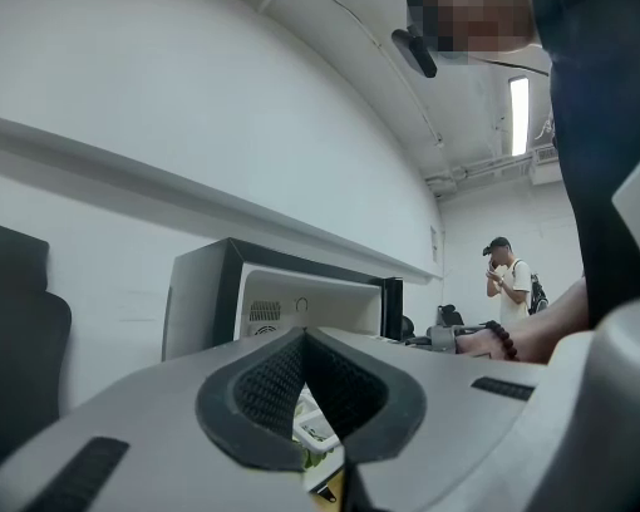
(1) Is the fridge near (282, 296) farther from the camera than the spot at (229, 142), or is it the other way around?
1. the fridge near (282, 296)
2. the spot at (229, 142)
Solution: 2
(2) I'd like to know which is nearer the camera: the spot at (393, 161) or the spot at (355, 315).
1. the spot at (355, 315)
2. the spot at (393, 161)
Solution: 1
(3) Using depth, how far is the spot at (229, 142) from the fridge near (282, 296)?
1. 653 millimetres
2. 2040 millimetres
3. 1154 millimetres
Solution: 1
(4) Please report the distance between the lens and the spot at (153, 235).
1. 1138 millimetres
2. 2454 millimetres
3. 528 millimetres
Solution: 3
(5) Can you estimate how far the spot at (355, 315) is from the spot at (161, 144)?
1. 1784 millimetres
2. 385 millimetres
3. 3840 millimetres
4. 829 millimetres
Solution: 4
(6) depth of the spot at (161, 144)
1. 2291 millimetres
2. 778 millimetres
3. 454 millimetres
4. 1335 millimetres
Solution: 3
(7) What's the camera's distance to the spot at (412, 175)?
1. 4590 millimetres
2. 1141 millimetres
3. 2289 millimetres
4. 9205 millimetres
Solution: 3
